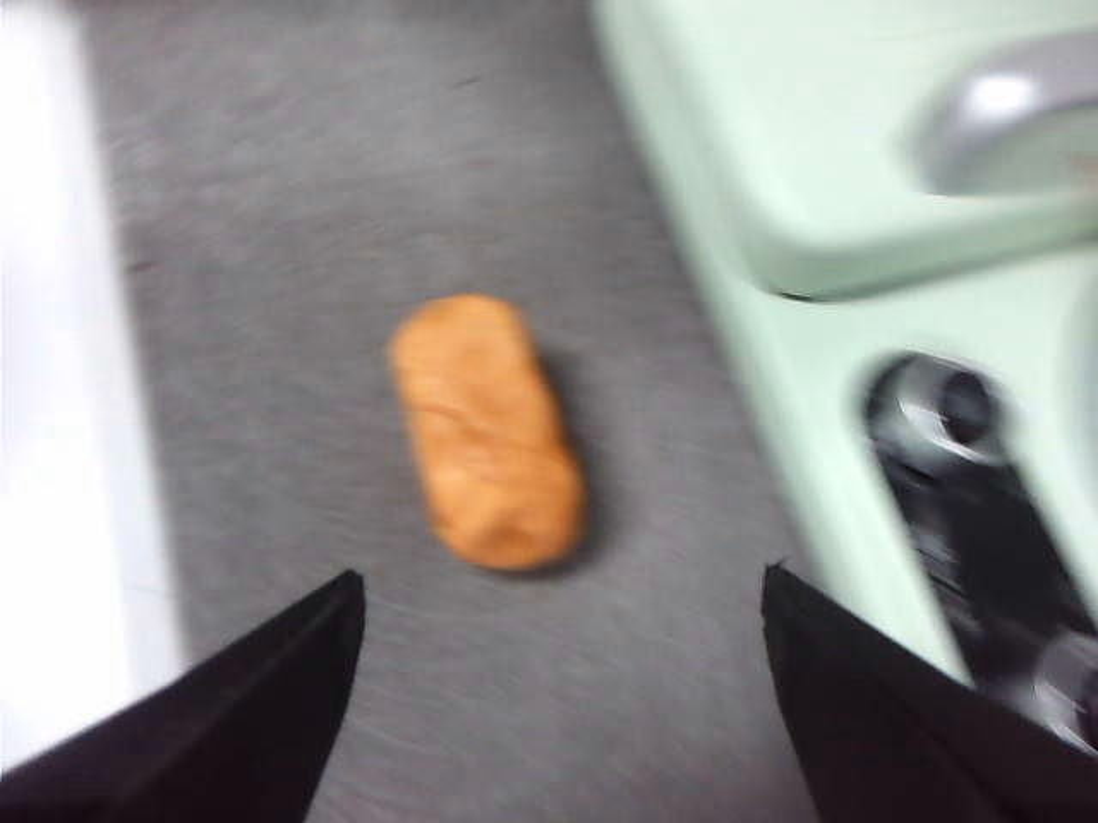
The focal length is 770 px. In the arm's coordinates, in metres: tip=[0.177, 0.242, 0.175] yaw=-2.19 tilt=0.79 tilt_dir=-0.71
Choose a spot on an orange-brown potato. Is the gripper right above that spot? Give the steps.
Orange-brown potato: pixel (501, 479)
Spot straight below the gripper: (516, 675)
Offset right in the picture ≈ -0.009 m
Offset up in the picture ≈ 0.056 m
Picture right, in the arm's axes = (cos(yaw), sin(yaw)) = (cos(-2.19), sin(-2.19)) = (-0.580, -0.814)
Picture up, in the arm's axes = (-sin(yaw), cos(yaw)) = (0.814, -0.580)
Move = offset right × picture right + offset up × picture up = -0.009 × (-0.580, -0.814) + 0.056 × (0.814, -0.580) = (0.051, -0.025) m
Goal = tip + move = (0.177, 0.242) + (0.051, -0.025) = (0.228, 0.217) m
Length of the move = √(0.051² + (-0.025)²) = 0.057 m
Lined up (within 0.02 m)? 0.057 ≥ 0.02, so no
